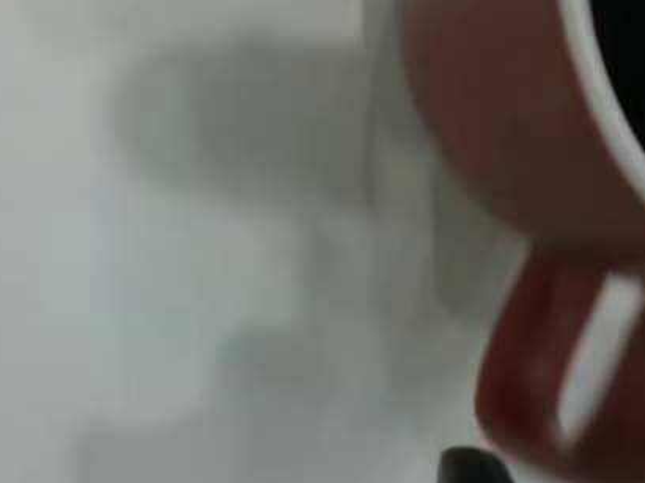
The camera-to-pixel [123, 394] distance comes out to 22.1 centimeters.
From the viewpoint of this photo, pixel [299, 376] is 21.9 centimeters away.
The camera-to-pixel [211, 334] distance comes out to 21.8 centimeters.
